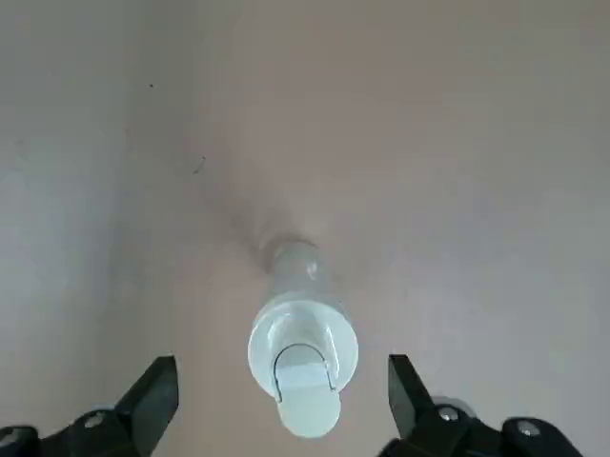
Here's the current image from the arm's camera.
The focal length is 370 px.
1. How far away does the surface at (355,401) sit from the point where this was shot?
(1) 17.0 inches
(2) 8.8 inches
1
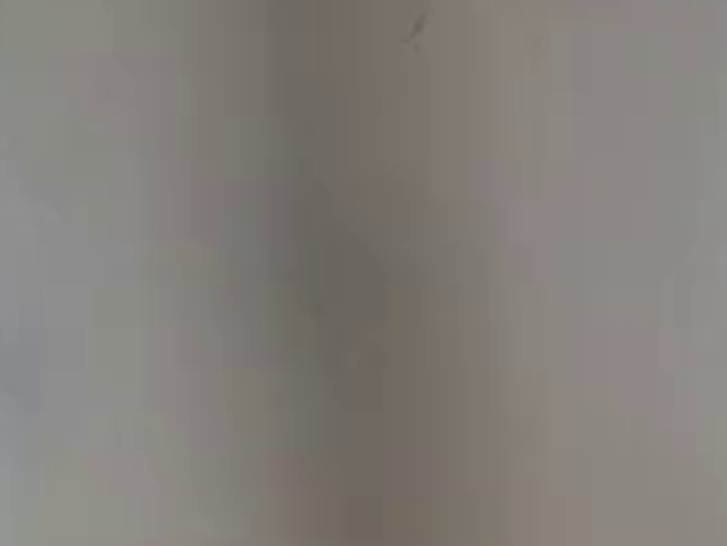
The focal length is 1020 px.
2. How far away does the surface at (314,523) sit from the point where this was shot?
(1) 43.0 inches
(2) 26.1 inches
2
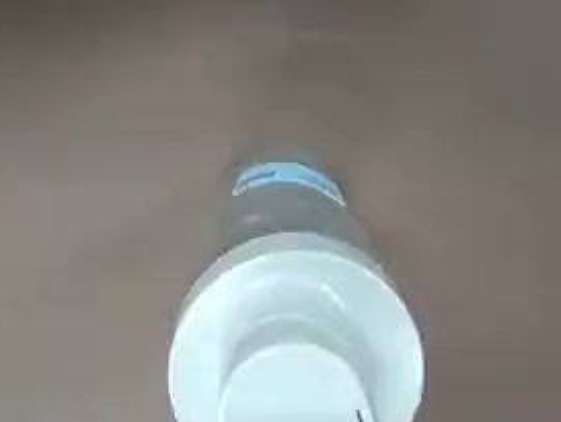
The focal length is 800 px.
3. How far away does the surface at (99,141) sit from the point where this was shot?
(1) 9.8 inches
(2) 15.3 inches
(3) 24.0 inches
2
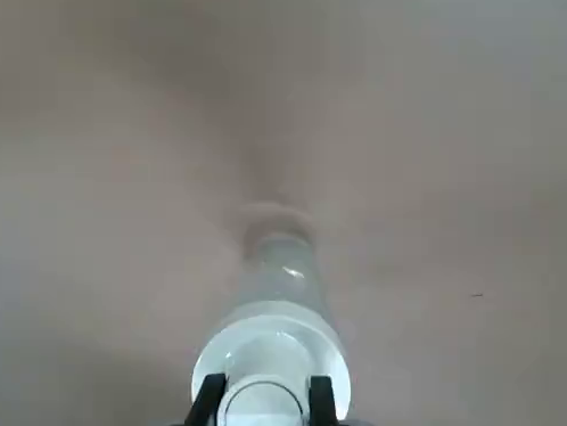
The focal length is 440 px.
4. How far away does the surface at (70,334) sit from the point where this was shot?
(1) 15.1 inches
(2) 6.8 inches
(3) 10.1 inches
1
